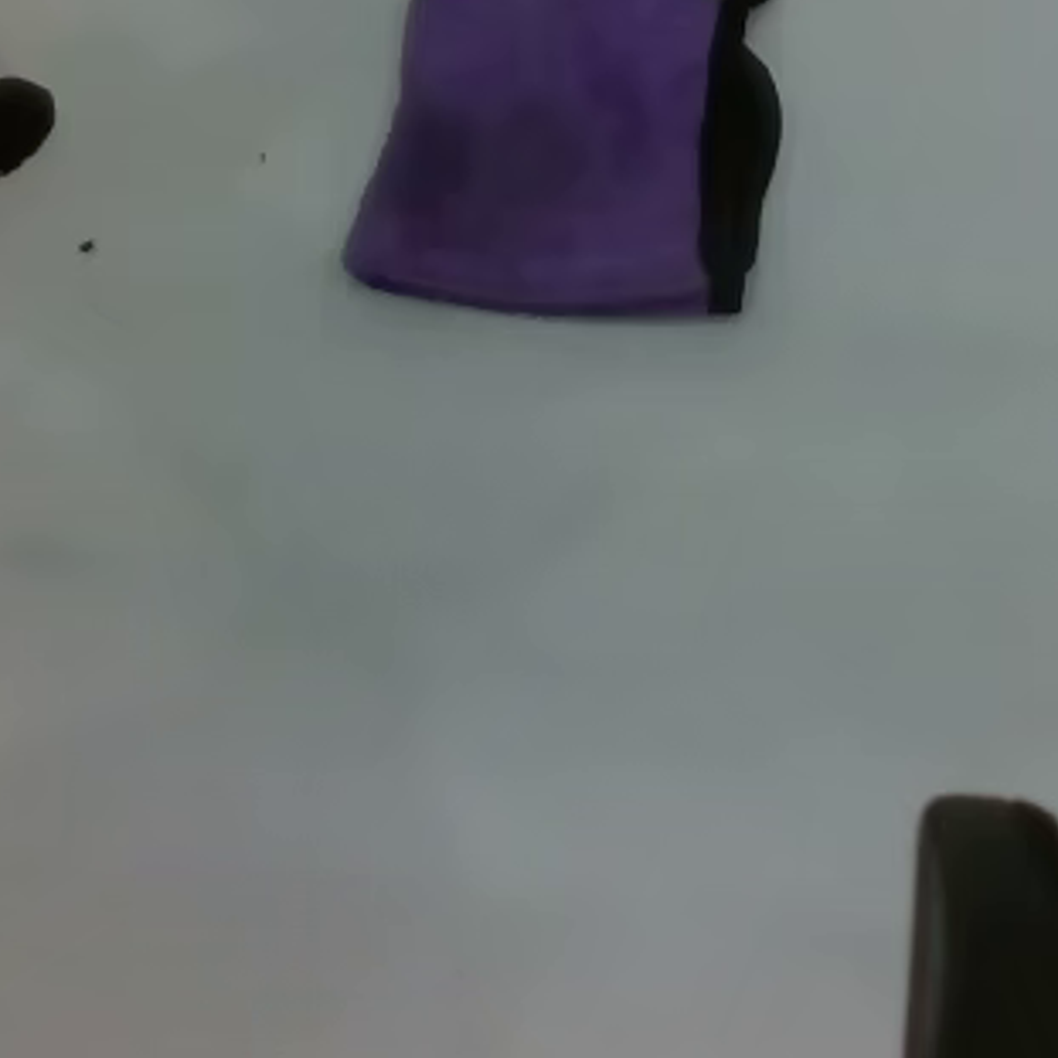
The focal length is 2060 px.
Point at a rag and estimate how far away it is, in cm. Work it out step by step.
Location: (549, 137)
Endpoints: (400, 93), (779, 128)
Size in pixels = sqrt((779 - 400)^2 + (128 - 93)^2) = 381 px
True size: about 11.0 cm
Distance = focal length * true size / size in pixels = 2060 * 11.0 / 381 = 59.5 cm
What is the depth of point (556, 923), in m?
0.482
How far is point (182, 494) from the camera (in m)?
0.542
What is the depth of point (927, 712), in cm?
50.3
